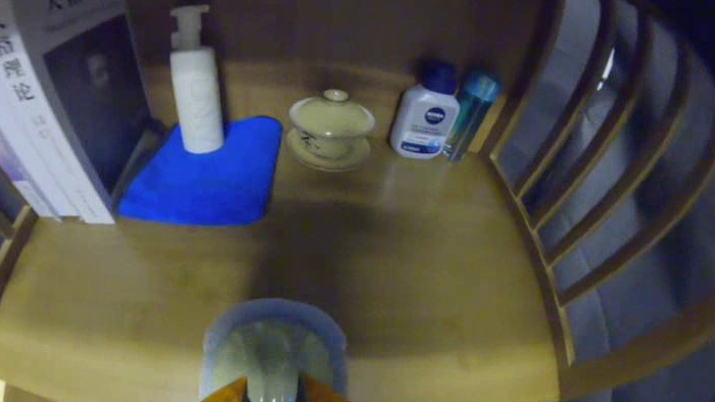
<question>whether the slim teal bottle at x=470, y=110 is farther from the viewer than the white pump bottle at x=196, y=88
(yes/no)</question>
<answer>yes</answer>
<question>Is the distance from the camera to the blue cap at x=438, y=78 smaller than the distance from the camera to the wooden countertop at x=411, y=287? (yes/no)</question>
<answer>no</answer>
<question>which is nearer, the saucer at x=331, y=164 or the spot at pixel x=118, y=241</question>
<answer>The spot at pixel x=118, y=241 is the nearer one.</answer>
<question>The blue cloth at x=211, y=174 and the spot at pixel x=271, y=315: which one is nearer to the camera?</question>
<answer>The spot at pixel x=271, y=315 is closest.</answer>
<question>Would you say the spot at pixel x=249, y=222 sits under 50cm away from the camera? (yes/no)</question>
<answer>yes</answer>
<question>As seen in the photo, which lies farther from the camera: the spot at pixel x=68, y=108 or the spot at pixel x=547, y=338?</question>
<answer>The spot at pixel x=547, y=338 is further away.</answer>
